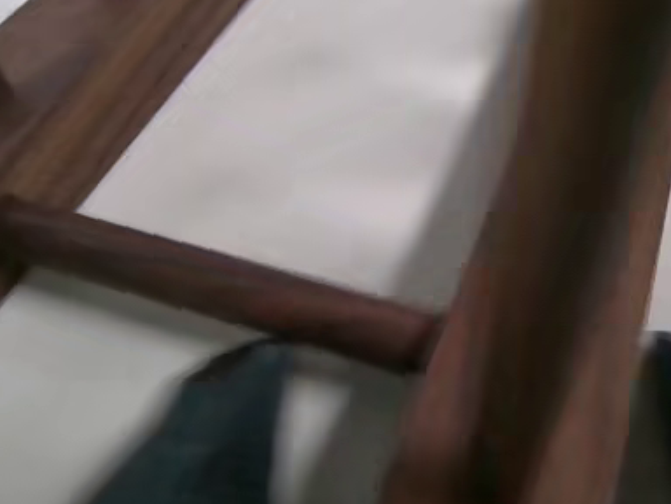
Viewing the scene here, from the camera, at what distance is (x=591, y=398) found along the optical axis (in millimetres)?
78

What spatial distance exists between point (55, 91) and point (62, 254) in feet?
0.116

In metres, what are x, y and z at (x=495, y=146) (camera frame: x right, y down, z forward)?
(0.030, -0.020, 0.128)

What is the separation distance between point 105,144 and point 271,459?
2.81 inches

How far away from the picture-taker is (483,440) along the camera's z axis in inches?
2.54

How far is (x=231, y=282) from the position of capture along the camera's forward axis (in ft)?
0.327

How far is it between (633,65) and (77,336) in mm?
94

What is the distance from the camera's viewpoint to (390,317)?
0.094 metres

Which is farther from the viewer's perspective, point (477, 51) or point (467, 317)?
point (477, 51)

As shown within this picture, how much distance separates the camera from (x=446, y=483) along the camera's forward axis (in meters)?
0.072

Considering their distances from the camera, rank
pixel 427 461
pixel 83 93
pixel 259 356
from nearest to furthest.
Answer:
pixel 427 461, pixel 259 356, pixel 83 93

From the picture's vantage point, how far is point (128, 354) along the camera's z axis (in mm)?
107

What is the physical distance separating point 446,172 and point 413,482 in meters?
0.066

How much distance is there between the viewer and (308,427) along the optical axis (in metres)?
0.095

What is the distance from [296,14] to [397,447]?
0.117m

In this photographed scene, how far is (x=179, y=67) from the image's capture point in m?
0.148

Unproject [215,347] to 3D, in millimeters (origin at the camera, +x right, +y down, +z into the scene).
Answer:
(-18, 15, 105)

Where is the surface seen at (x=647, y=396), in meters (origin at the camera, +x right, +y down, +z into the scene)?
(0.045, 0.021, 0.093)

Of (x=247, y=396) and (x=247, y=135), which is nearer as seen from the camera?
(x=247, y=396)

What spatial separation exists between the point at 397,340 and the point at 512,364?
0.129 feet

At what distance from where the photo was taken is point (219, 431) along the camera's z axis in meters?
0.076

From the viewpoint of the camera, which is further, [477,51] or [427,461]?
[477,51]

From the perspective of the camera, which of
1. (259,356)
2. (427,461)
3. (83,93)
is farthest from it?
(83,93)
